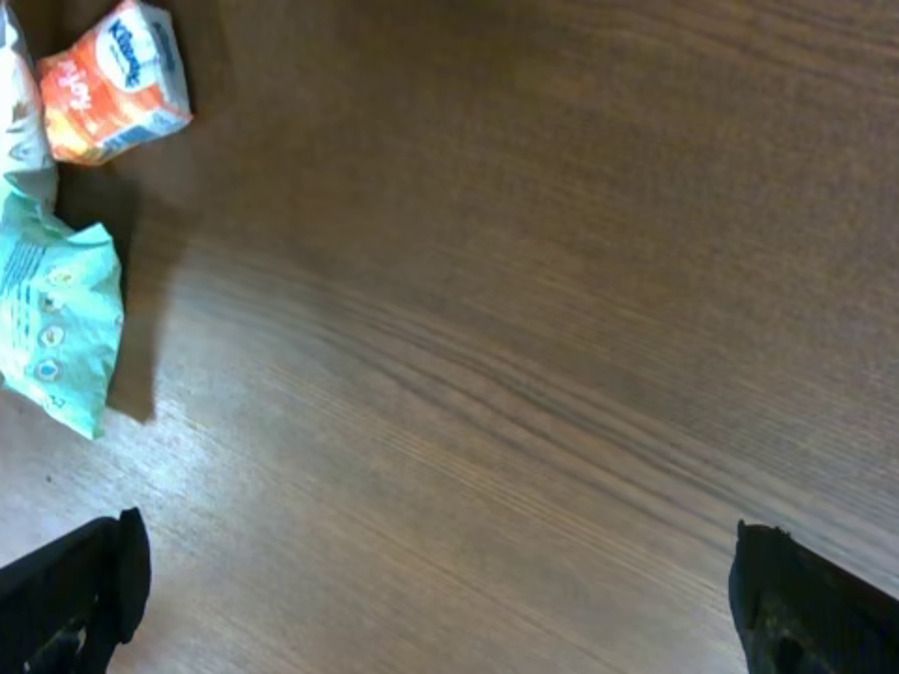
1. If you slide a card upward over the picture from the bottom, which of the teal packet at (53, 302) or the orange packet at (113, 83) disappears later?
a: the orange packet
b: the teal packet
a: the orange packet
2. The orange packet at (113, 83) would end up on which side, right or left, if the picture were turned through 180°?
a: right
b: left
a: right
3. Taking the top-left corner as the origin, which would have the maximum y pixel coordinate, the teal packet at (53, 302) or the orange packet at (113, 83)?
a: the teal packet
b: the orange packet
a: the teal packet
